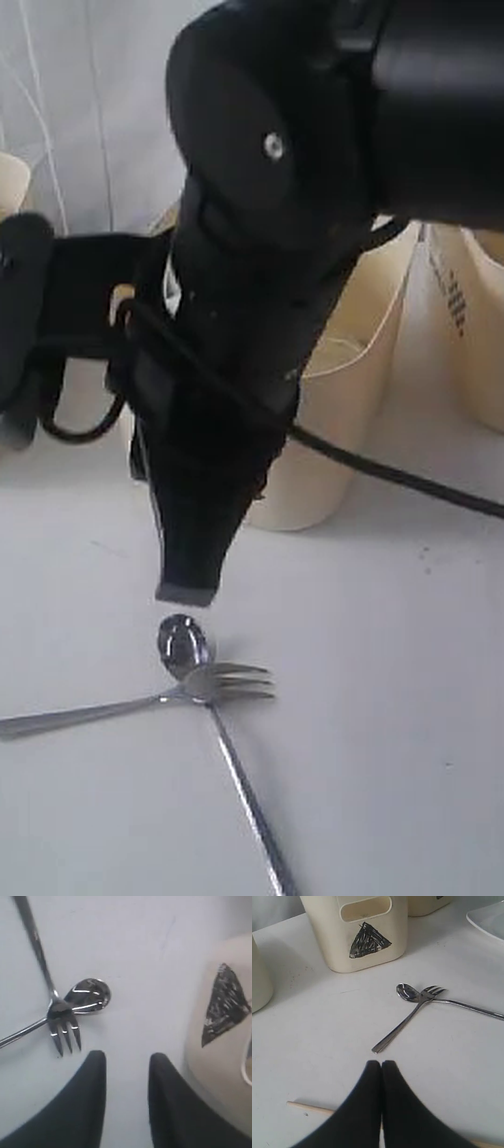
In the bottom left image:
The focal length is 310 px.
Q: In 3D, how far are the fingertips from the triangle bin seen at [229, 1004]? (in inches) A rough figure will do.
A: Around 6 in
